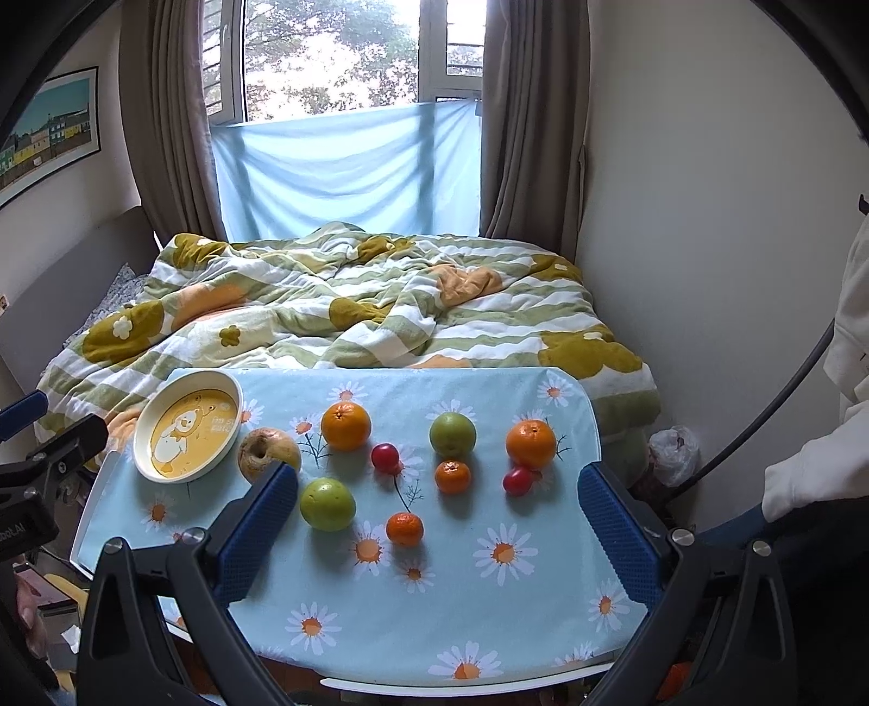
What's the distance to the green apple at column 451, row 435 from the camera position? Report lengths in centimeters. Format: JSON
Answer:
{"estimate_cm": 34.8}
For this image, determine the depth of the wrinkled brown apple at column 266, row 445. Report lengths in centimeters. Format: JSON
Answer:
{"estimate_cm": 30.9}
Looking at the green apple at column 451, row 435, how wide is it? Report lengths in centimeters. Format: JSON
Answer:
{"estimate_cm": 5.0}
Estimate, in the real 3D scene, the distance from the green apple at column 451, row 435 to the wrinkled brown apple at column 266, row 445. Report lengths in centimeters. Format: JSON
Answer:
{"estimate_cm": 19.5}
